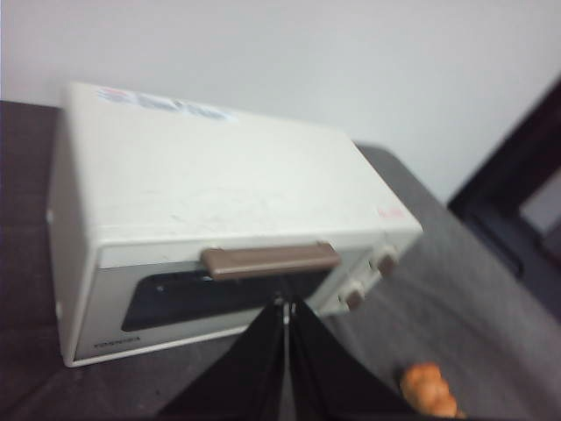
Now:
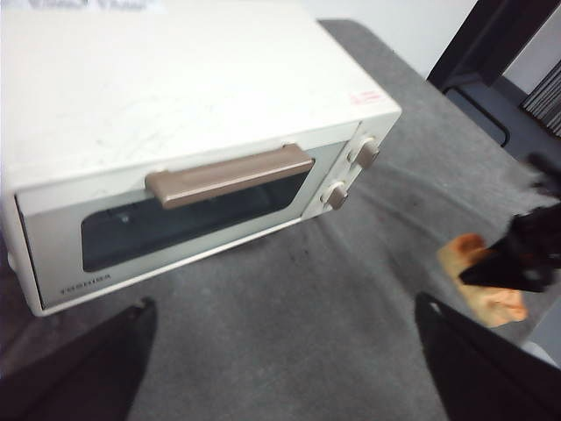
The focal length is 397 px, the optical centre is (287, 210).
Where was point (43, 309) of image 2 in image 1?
[74, 360]
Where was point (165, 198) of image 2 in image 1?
[215, 271]
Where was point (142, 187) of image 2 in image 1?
[196, 259]
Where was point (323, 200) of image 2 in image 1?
[341, 299]
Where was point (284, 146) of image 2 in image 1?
[318, 243]
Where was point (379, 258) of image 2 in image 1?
[389, 368]
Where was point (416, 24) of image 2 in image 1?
[438, 155]
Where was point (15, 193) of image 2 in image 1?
[100, 247]
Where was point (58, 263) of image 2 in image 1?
[105, 316]
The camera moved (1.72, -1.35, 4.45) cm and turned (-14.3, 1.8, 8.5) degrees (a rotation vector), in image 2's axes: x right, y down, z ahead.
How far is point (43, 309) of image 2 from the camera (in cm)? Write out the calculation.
Match in image 1: (74, 360)
Lens distortion: small
With the camera's turn undone = (74, 360) rotated by (14.3, -1.8, -8.5) degrees = (89, 285)
Shift in x = 89 − 43 = 46 px
Pixels from centre = 89 − 287 = -198 px
Depth = (focal length × move right − pixels from centre × move ahead) ÷ shift = (397 × 1.72 − (-198) × 4.45) ÷ 46 = (682.84 − (-881.1)) ÷ 46 = 1563.94 ÷ 46 = 34.0 cm
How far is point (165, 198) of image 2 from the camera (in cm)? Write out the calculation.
Match in image 1: (215, 271)
Lens distortion: small
With the camera's turn undone = (215, 271) rotated by (14.3, -1.8, -8.5) degrees = (205, 183)
Shift in x = 205 − 165 = 40 px
Pixels from centre = 205 − 287 = -82 px
Depth = (focal length × move right − pixels from centre × move ahead) ÷ shift = (397 × 1.72 − (-82) × 4.45) ÷ 40 = (682.84 − (-364.9)) ÷ 40 = 1047.74 ÷ 40 = 26.2 cm
